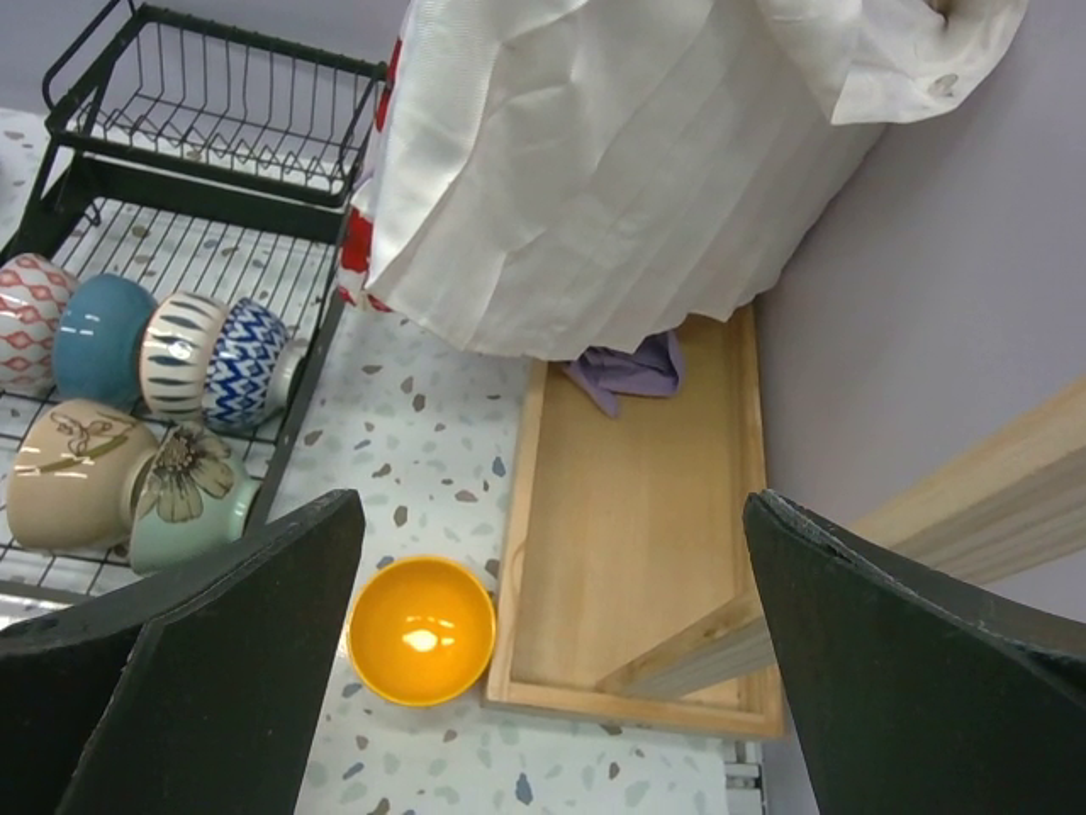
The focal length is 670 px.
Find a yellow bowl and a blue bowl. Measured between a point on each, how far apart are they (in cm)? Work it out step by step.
Yellow bowl: pixel (419, 627), depth ≈ 53.4 cm
Blue bowl: pixel (107, 314), depth ≈ 52.0 cm
Difference across the image ≈ 34.9 cm
Depth difference = 53.4 − 52.0 = 1.4 cm
Straight-line distance = √(difference across the image² + depth difference²) = √(34.9² + 1.4²) = 34.9 cm
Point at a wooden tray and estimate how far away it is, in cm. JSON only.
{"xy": [623, 539], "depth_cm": 62.6}
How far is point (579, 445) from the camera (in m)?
0.666
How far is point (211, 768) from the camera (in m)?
0.086
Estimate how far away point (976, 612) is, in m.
0.077
